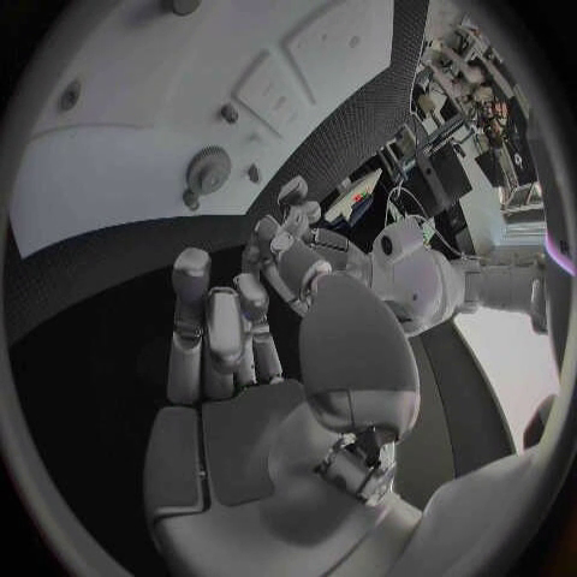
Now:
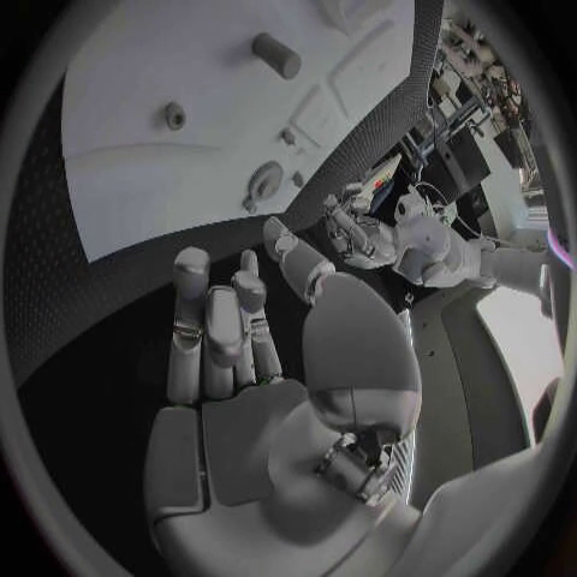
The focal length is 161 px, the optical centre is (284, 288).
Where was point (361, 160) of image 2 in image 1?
[335, 163]
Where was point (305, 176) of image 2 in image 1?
[264, 171]
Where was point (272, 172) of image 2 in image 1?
[214, 160]
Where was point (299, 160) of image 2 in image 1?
[253, 149]
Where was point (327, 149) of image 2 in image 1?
[290, 141]
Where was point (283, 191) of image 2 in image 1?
[235, 187]
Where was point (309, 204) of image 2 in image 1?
[276, 208]
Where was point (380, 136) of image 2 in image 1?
[357, 138]
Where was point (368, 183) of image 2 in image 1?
[347, 196]
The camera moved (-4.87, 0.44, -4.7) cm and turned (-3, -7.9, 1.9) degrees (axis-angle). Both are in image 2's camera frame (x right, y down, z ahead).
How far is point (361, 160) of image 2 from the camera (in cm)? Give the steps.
In image 1: (335, 163)
Lens distortion: too large to triangulate
Depth by eye ~ 41.5 cm
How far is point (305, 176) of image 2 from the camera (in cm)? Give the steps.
In image 1: (264, 171)
Lens distortion: too large to triangulate
Depth by eye ~ 30.6 cm
